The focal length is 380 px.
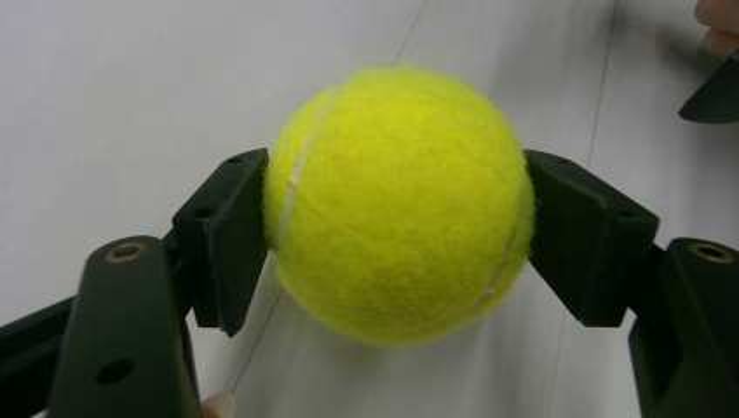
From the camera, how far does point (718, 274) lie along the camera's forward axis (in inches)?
2.53

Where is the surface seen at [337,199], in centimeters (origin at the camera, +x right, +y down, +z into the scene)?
(-0.6, -0.2, 7.6)

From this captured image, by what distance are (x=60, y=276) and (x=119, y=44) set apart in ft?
0.284

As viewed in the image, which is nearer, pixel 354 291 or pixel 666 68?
pixel 354 291

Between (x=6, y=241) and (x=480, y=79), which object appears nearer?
(x=6, y=241)

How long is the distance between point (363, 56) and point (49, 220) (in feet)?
0.408

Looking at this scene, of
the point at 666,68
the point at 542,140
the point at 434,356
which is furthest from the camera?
the point at 666,68

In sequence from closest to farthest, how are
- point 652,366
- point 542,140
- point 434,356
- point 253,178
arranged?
point 652,366, point 253,178, point 434,356, point 542,140

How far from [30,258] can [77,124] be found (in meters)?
0.046

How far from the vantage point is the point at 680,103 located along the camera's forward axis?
185 mm

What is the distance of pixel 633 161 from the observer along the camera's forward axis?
16.5cm

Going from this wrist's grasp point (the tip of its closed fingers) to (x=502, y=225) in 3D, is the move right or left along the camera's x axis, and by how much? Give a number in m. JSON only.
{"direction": "right", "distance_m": 0.023}

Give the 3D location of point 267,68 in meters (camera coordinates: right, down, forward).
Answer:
(-0.040, -0.055, 0.148)

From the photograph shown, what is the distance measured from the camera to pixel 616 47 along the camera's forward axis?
0.633 ft

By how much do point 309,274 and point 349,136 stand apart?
30 millimetres

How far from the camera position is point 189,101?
0.136 meters

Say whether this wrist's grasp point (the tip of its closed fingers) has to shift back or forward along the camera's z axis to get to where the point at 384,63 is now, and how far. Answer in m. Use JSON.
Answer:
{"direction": "forward", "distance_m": 0.052}

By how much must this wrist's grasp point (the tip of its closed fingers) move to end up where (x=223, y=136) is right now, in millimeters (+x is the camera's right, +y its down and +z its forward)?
(-56, -21, 25)

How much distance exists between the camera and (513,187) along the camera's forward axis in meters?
0.082

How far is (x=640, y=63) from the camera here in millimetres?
192

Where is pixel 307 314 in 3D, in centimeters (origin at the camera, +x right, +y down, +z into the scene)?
(-1.9, 3.2, 11.6)

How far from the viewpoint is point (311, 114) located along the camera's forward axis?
84 mm

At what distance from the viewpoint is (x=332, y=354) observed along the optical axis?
0.113 meters

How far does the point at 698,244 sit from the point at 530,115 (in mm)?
105

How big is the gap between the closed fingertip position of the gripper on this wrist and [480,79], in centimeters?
9.1

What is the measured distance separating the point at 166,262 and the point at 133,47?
0.365ft

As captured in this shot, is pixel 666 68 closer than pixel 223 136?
No
